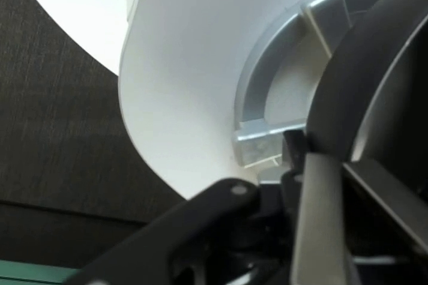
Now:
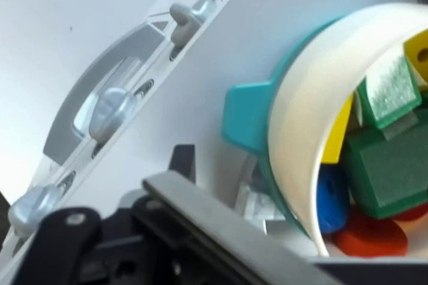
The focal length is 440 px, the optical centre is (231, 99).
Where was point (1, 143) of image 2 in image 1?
[82, 13]
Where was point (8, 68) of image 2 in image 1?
out of view
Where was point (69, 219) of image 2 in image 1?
on the gripper
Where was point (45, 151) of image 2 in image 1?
out of view
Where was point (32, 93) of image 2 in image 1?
out of view
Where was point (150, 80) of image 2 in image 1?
out of view
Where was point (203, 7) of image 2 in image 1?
out of view
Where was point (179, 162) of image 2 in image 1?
on the gripper
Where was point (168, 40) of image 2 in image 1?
out of view
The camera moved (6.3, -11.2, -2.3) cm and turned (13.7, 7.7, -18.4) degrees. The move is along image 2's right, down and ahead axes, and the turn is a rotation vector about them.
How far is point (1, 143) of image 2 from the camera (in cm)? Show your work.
Match in image 1: (82, 13)
Lens distortion: small
Corrected for the turn = (82, 13) rotated by (-13.7, -7.7, 18.4) degrees = (39, 63)
Shift in y = 63 - 143 = -80 px
Pixels from centre = 63 - 99 = -36 px
Depth = (focal length · move down - pixels from centre · move ahead) / shift = (440 · (-11.2) - (-36) · (-2.3)) / (-80) = (-4928 - 82.8) / (-80) = -5010.8 / (-80) = 62.6 cm
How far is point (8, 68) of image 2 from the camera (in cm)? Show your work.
Match in image 1: out of view, so can't triangulate
Estimated depth ≈ 60.6 cm
